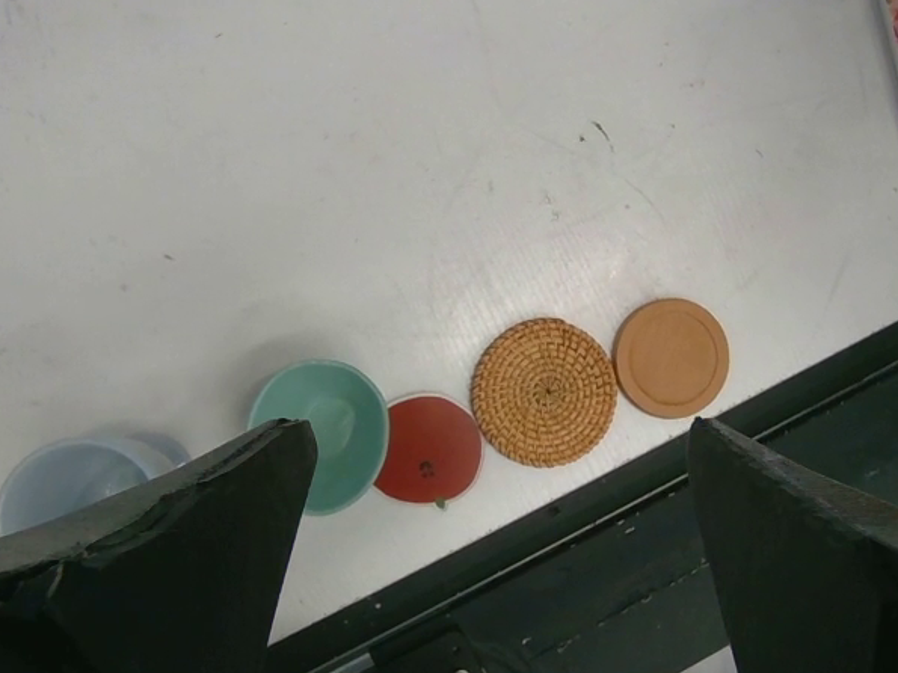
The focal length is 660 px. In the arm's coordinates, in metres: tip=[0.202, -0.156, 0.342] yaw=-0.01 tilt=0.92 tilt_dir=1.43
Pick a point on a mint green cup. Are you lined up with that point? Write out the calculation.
Mint green cup: at (317, 391)
Going straight down, the gripper lands at: (431, 392)
Gap right in the image ≈ -0.078 m
Gap up in the image ≈ 0.001 m
Image right, in the arm's axes = (cos(yaw), sin(yaw)) = (cos(-0.01), sin(-0.01)) = (1.000, -0.010)
Image up, in the arm's axes = (-sin(yaw), cos(yaw)) = (0.010, 1.000)
Move = gap right · image right + gap up · image up = -0.078 · (1.000, -0.010) + 0.001 · (0.010, 1.000) = (-0.078, 0.002) m
Goal = tip + move = (0.202, -0.156) + (-0.078, 0.002) = (0.124, -0.154) m
Length of the move = √((-0.078)² + 0.002²) = 0.078 m
Lined up (within 0.02 m)? 0.078 ≥ 0.02, so no
